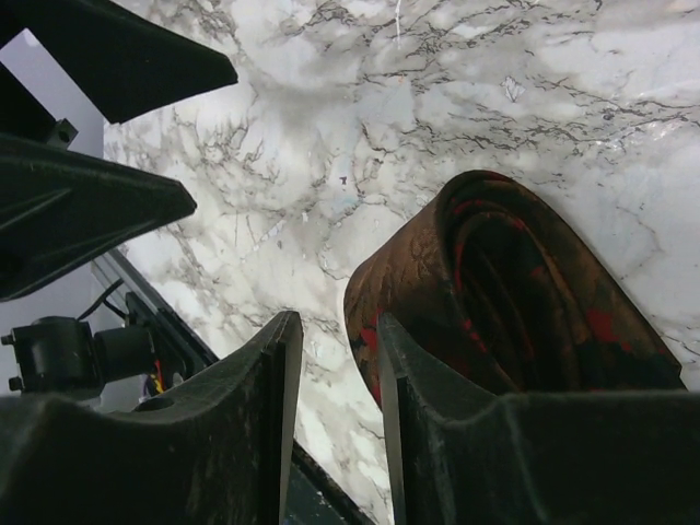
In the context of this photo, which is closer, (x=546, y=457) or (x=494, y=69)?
(x=546, y=457)

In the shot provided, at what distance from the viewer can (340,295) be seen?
285 millimetres

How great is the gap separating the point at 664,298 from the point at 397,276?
0.326 ft

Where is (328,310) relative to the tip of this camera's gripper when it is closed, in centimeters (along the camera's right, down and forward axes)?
(-1.1, 1.1, 14.7)

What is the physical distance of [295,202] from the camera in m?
0.308

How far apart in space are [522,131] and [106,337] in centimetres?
49.6

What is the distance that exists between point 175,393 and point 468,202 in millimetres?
124

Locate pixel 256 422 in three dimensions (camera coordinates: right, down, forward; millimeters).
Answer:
(-20, 32, 88)

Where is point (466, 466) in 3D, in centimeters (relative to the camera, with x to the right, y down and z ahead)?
(1.3, 2.2, 4.7)

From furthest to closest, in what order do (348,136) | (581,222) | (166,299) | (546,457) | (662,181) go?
(166,299)
(348,136)
(581,222)
(662,181)
(546,457)

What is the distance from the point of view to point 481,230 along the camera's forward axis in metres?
0.171

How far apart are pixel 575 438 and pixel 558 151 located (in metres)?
0.174

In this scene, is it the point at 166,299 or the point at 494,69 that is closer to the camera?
the point at 494,69

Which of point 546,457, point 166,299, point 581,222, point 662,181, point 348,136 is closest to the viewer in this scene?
point 546,457

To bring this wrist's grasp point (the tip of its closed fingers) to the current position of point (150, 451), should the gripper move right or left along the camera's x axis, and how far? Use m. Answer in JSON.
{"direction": "left", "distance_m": 0.017}

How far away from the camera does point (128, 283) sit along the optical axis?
603 mm

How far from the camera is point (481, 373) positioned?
0.131m

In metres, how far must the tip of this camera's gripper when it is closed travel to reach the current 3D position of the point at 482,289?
0.064

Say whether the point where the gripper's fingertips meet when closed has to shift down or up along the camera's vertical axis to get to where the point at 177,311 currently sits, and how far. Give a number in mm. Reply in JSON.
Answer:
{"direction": "down", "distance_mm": 32}

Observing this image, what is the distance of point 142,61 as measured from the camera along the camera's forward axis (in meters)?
0.199

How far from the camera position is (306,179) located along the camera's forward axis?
297 mm

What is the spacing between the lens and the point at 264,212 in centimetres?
33.9

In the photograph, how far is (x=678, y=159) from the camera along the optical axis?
0.149m

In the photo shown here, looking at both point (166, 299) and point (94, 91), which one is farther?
point (166, 299)

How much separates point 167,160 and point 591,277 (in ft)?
1.429

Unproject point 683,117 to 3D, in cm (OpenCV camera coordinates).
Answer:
(11.5, -5.1, 14.7)

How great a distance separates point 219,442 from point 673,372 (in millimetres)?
160
